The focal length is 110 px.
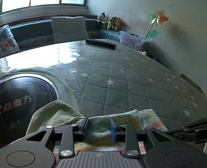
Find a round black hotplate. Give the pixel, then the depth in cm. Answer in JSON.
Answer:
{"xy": [11, 108], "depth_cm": 17.8}

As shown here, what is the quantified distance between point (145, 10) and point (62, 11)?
174.3 centimetres

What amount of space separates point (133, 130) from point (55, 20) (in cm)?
184.2

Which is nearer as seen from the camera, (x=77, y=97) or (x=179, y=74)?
(x=77, y=97)

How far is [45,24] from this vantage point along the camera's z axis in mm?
1406

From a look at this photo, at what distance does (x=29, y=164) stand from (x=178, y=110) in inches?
12.64

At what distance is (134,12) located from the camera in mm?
1542

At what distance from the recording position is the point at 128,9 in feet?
5.236

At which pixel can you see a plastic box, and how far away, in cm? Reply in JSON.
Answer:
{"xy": [131, 40], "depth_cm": 149.2}

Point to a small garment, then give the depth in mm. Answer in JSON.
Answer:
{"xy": [123, 120], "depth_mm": 172}

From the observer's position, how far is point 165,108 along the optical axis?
24.8 centimetres

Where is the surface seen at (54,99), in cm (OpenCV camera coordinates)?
(-10.5, 3.2, 22.2)

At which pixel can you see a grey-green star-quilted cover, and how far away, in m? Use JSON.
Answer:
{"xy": [129, 80], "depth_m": 0.322}

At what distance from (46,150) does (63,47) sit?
19.48 inches

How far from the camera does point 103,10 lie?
79.23 inches

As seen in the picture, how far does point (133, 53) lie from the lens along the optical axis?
55.4 cm

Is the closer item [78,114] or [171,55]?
[78,114]

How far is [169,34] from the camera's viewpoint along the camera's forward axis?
1259 millimetres

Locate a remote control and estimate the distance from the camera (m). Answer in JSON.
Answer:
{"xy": [100, 43], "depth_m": 0.567}

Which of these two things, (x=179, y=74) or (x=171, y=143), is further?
(x=179, y=74)

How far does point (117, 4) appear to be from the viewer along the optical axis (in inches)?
67.54

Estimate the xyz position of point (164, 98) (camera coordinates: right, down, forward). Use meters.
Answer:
(0.168, 0.039, 0.279)
